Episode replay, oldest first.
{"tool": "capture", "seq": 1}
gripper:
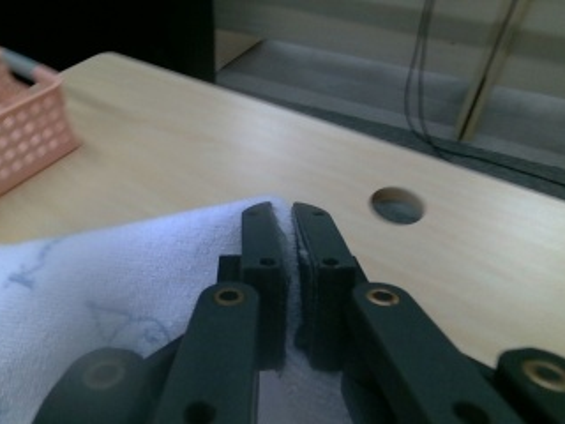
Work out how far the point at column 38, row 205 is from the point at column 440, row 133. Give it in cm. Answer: 143.0
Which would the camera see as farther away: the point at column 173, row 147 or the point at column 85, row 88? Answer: point at column 85, row 88
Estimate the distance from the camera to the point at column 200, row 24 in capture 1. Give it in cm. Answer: 125.6
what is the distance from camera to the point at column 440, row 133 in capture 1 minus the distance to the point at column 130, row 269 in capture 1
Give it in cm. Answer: 136.8
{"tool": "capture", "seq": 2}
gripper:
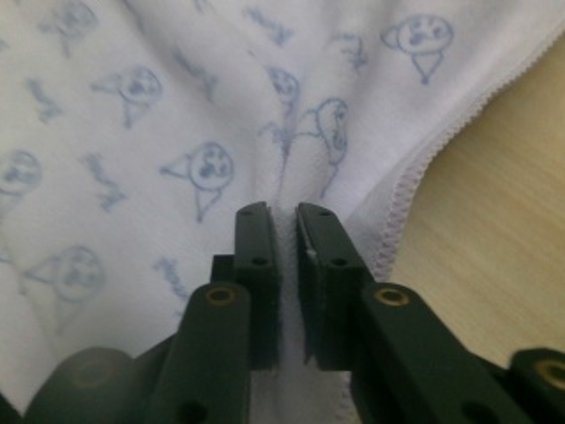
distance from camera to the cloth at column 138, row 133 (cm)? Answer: 13.5
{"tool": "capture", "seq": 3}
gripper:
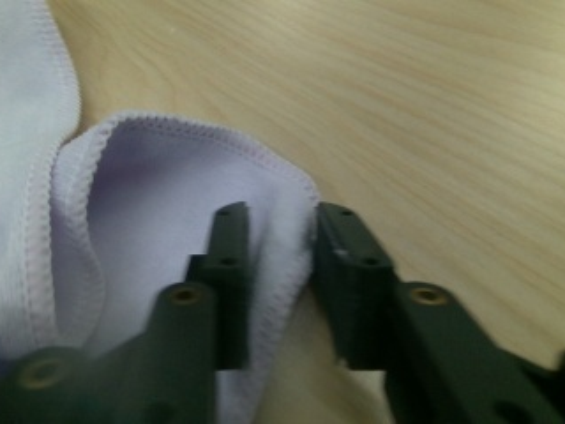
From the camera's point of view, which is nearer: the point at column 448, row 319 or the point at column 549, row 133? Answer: point at column 448, row 319
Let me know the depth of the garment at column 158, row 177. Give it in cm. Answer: 11.5
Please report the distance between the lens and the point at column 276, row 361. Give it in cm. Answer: 9.2
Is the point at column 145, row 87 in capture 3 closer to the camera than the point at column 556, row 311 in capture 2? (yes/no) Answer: no
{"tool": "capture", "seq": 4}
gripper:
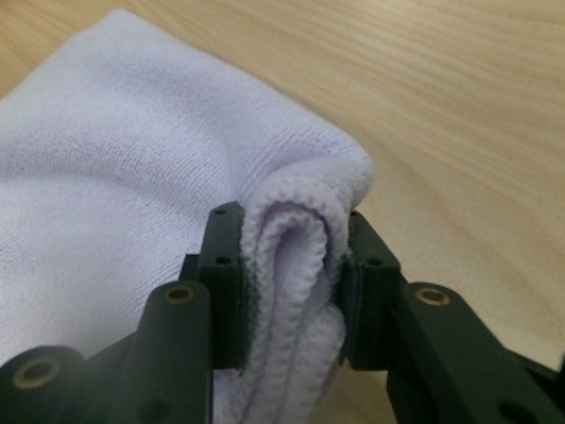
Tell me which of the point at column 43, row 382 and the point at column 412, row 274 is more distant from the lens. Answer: point at column 412, row 274
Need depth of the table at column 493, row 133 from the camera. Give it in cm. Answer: 13.7
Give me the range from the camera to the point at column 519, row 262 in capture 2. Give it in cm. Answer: 12.4
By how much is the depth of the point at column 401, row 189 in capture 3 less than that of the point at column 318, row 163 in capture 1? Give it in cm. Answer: 28.2
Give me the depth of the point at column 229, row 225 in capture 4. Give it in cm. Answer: 9.1
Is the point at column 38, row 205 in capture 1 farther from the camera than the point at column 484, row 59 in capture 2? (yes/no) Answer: yes
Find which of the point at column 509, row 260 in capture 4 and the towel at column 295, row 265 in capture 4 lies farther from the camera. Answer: point at column 509, row 260 in capture 4
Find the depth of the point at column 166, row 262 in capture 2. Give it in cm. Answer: 11.1
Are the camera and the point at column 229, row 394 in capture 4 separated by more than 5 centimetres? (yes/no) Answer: yes
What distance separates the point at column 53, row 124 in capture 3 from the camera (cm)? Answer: 12.4
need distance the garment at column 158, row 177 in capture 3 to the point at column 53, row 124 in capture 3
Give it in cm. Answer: 4.5
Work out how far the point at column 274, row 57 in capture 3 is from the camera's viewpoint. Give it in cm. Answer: 15.1
